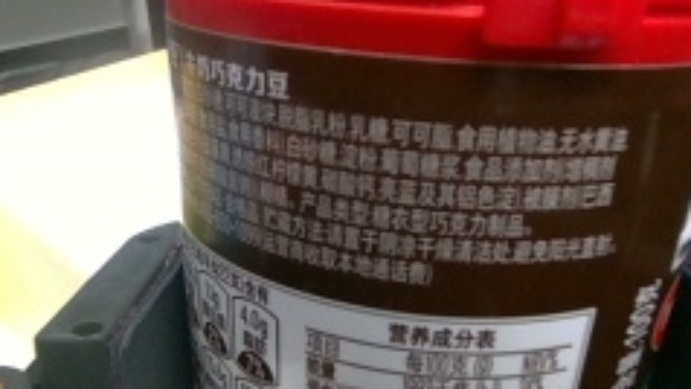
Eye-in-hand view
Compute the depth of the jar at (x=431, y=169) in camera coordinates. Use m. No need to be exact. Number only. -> 0.06
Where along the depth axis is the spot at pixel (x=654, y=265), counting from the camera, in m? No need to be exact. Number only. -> 0.06
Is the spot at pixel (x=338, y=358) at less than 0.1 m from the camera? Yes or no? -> yes
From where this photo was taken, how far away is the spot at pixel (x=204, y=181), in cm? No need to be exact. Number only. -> 7
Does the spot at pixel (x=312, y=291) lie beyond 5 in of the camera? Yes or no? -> no
